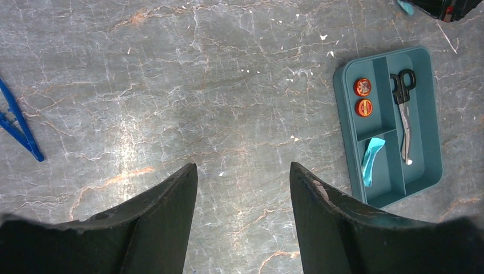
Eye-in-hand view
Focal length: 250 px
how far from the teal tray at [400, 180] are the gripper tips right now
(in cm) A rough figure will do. 32 centimeters
